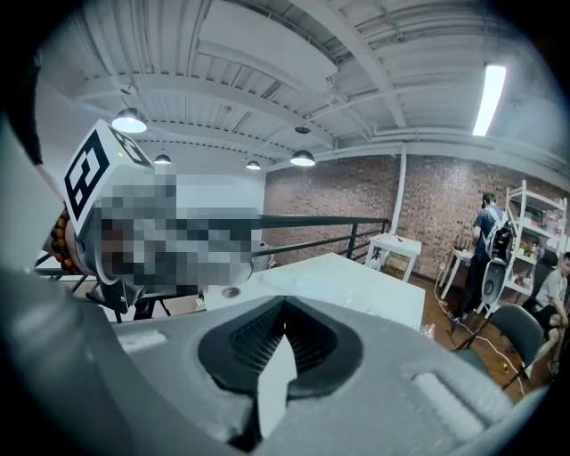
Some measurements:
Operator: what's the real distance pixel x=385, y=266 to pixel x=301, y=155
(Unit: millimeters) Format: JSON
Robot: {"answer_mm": 2707}
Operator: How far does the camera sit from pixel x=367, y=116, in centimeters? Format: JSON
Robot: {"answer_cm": 187.6}
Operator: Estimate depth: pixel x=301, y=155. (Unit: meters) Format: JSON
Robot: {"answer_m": 2.338}
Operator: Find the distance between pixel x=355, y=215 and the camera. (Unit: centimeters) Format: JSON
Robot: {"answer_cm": 300.5}
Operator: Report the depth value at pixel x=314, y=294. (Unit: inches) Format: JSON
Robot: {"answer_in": 18.2}
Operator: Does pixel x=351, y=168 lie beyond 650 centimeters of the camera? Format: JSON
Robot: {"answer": false}
